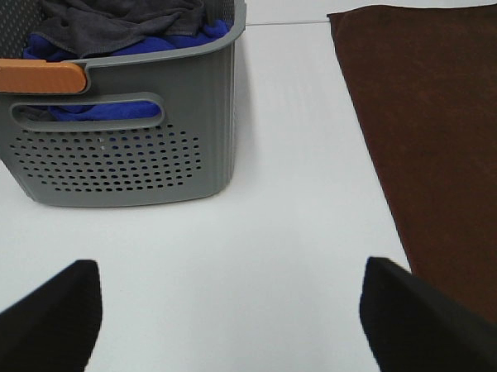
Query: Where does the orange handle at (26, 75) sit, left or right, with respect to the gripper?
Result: left
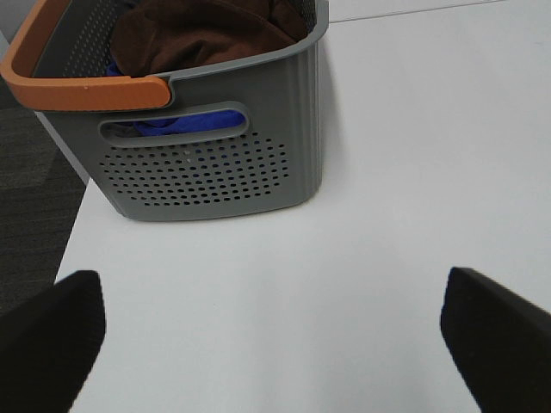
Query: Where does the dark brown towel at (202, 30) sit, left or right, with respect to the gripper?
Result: left
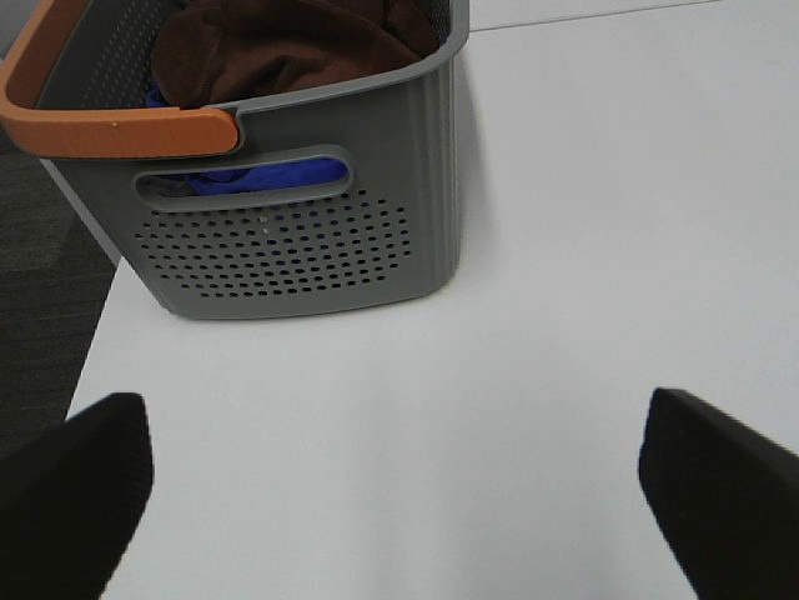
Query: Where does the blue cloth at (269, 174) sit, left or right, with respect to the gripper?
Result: left
